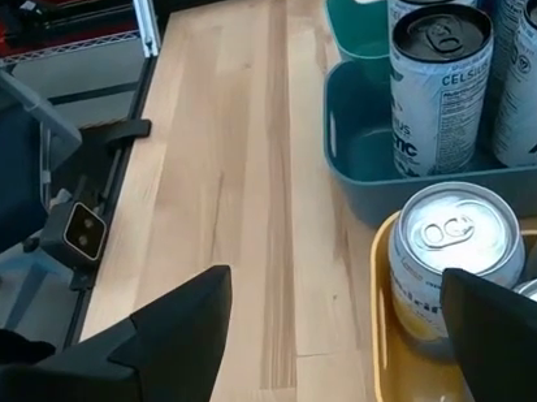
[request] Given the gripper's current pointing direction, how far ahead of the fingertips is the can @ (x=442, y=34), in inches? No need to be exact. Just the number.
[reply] 6
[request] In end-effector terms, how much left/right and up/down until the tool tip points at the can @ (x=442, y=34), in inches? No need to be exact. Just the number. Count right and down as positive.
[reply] [3, -2]
